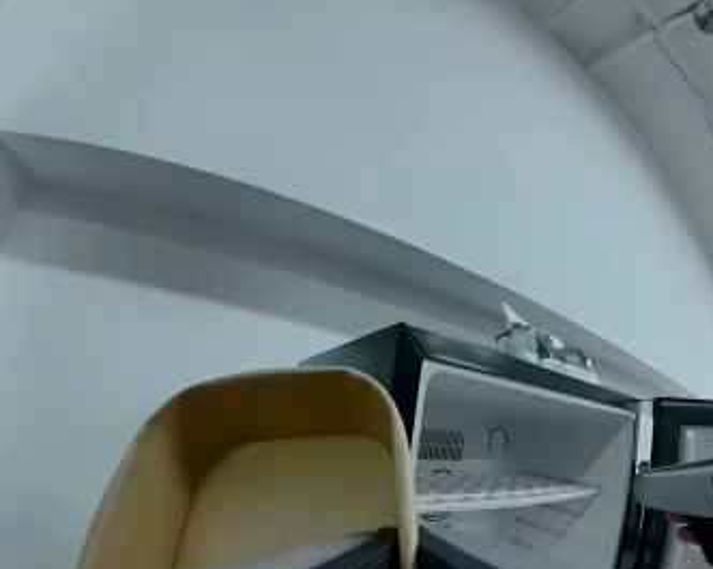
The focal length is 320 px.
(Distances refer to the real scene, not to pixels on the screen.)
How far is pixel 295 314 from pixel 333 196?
22.6 centimetres

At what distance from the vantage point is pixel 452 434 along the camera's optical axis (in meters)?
0.441

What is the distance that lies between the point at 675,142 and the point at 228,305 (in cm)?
274.7

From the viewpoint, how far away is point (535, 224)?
757mm

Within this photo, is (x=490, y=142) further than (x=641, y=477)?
Yes

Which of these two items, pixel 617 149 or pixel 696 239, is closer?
pixel 617 149

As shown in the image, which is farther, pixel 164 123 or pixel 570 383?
pixel 164 123

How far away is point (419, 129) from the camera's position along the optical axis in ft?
2.190

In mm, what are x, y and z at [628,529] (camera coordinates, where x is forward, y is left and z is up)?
(255, -361, -310)

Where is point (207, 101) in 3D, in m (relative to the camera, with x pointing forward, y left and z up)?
(0.507, 0.242, 0.301)

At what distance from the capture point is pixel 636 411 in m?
0.322

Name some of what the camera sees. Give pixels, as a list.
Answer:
- container [271, 514]

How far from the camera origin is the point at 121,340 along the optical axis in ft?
1.625

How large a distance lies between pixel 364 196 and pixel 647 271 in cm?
130.8

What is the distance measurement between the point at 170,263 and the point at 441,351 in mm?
526

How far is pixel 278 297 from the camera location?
2.023ft

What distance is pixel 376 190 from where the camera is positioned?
580 mm

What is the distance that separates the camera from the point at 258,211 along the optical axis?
0.561m
